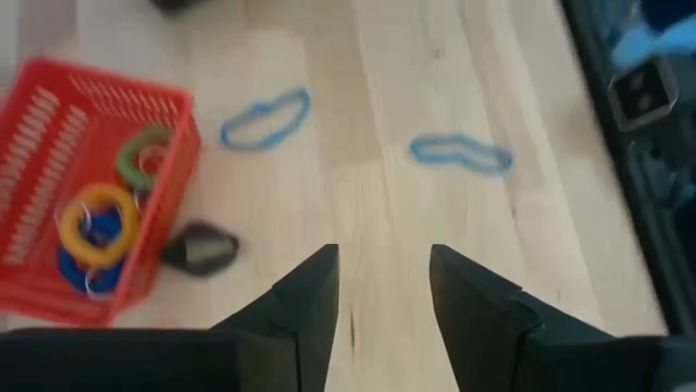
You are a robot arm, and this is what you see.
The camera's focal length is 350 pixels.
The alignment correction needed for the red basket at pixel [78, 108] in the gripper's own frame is 21.6 cm left and 3.0 cm up.
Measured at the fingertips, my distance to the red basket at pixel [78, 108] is 27.7 cm.
